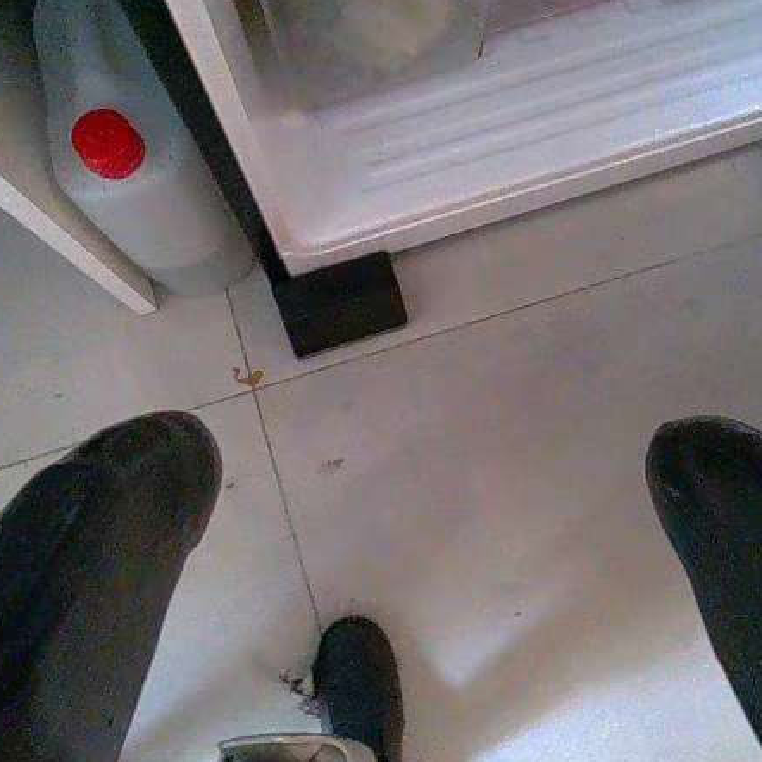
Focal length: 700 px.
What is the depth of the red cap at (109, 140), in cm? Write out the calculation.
Physical span: about 4.0 cm
Edge pixels: (86, 165), (128, 122)
Span in pixels = sqrt((128 - 86)^2 + (165 - 122)^2) = 60 px
Distance from the camera = focal length * physical span / span in pixels = 700 * 4.0 / 60 = 46.7 cm
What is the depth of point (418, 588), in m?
0.64
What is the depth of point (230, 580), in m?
0.65
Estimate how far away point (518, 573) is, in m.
0.65
